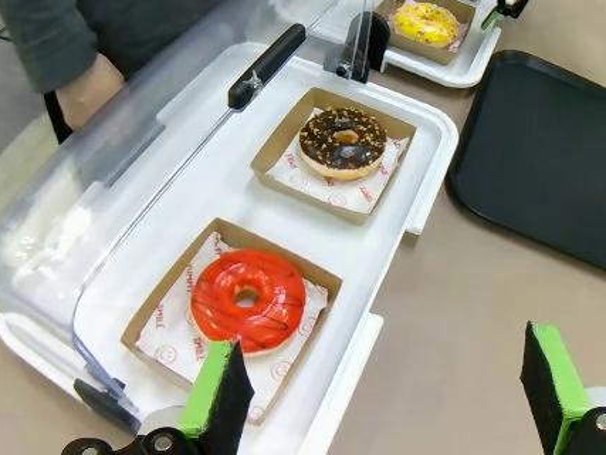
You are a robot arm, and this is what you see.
(1) If the robot picked up the chocolate-iced donut at column 342, row 140 and carried it to the white tray at column 281, row 451, would that object end up farther from the camera or closer to it than where it started?
Solution: Closer
(2) If the robot picked up the chocolate-iced donut at column 342, row 140 and carried it over to the red-iced donut at column 260, row 275, would it move up or down in the image?
Solution: Down
(3) Regarding the picture, is the chocolate-iced donut at column 342, row 140 down or up from the white tray at column 281, row 451?
Solution: Up
(4) Does the chocolate-iced donut at column 342, row 140 have a width larger than 6 centimetres?
Solution: Yes
